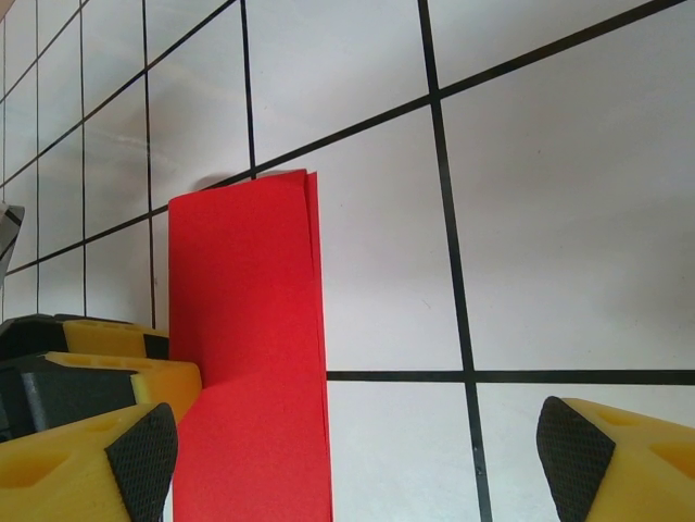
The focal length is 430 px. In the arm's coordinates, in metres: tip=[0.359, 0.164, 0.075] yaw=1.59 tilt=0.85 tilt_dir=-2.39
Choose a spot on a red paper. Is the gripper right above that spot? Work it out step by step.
Red paper: at (244, 260)
Where the gripper would land: (471, 385)
Gap right in the image ≈ -0.110 m
Gap up in the image ≈ 0.053 m
Image right, in the arm's axes = (cos(yaw), sin(yaw)) = (cos(1.59), sin(1.59)) = (-0.019, 1.000)
Image up, in the arm's axes = (-sin(yaw), cos(yaw)) = (-1.000, -0.019)
Move = gap right · image right + gap up · image up = -0.110 · (-0.019, 1.000) + 0.053 · (-1.000, -0.019) = (-0.051, -0.111) m
New position = tip + move = (0.359, 0.164) + (-0.051, -0.111) = (0.308, 0.053) m
Length of the move = √((-0.051)² + (-0.111)²) = 0.122 m
Lined up (within 0.02 m)? 0.122 ≥ 0.02, so no
